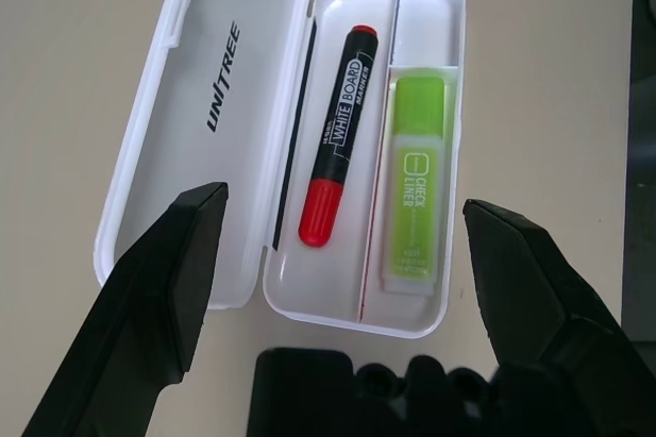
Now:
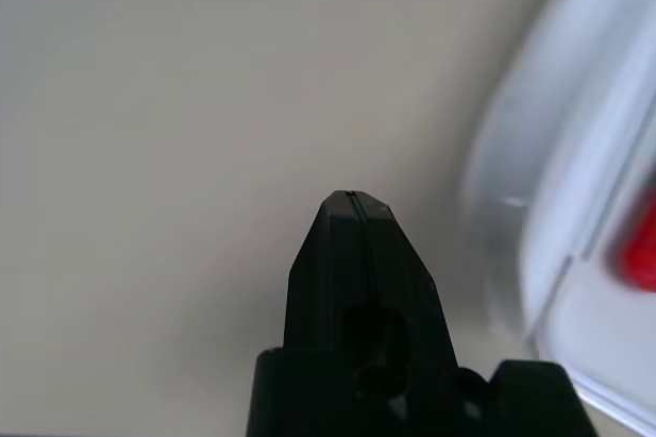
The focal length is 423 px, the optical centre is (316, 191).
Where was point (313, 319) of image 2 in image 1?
on the gripper
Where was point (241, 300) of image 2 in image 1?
hidden
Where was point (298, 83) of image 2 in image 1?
[99, 201]
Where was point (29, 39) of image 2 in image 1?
out of view
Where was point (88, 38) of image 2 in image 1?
out of view
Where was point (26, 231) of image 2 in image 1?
out of view
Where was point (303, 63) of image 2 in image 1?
[98, 185]
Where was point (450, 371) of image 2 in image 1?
on the gripper
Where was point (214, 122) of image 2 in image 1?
[49, 248]
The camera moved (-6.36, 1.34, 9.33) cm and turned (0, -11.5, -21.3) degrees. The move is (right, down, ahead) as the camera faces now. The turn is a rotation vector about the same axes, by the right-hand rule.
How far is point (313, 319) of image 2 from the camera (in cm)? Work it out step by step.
Match in image 1: it moves with the camera, so can't triangulate
Depth by eye ≈ 7.2 cm
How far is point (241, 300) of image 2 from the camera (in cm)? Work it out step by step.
Match in image 1: hidden, so can't triangulate
Depth by eye ≈ 14.6 cm
